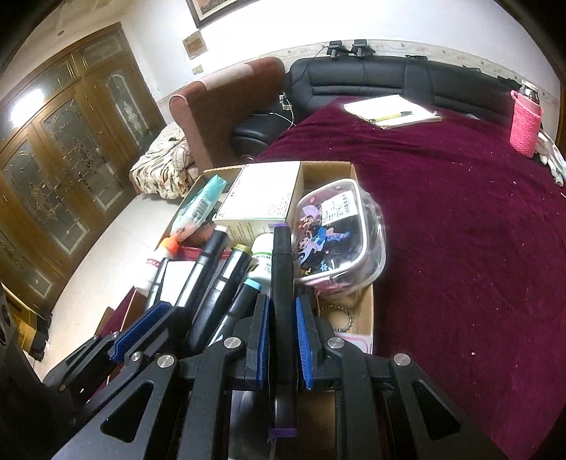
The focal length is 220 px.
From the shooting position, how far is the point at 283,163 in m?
0.241

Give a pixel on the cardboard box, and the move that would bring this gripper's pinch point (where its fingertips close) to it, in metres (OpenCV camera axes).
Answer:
(361, 311), offset (0.057, 0.012, 0.014)

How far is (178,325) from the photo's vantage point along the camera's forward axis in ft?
0.389

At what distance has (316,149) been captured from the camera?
1.120 feet

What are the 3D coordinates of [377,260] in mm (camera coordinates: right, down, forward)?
(68, 12, 139)

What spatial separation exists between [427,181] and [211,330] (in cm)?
30.3

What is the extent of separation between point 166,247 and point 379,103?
55.9cm

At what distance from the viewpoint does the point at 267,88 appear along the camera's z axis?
4.261 feet

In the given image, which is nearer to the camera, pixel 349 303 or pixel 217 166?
pixel 349 303

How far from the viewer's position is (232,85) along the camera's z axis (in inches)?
42.09

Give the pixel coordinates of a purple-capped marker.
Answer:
(282, 283)

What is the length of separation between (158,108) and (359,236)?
3.452 metres

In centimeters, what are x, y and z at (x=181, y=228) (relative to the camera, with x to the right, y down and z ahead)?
(-10.2, -1.6, 21.0)

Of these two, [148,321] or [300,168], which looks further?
[300,168]

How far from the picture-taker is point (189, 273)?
15.1 cm

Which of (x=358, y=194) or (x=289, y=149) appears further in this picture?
(x=289, y=149)

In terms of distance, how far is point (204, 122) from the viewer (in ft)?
3.463

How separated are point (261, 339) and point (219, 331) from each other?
55 mm

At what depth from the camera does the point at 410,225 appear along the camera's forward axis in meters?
0.204
